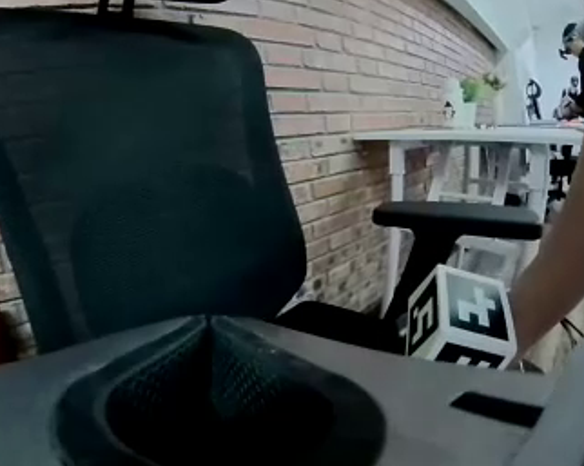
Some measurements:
> From the point at x=35, y=62, how far is the point at x=147, y=167? Measure in centimeters.
22.8 centimetres
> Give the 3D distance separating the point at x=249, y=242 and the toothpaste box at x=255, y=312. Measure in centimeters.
I don't see the toothpaste box anywhere in the frame.
> Does the gap between the lens and the backrest at x=124, y=180 exceed 80 centimetres?
No
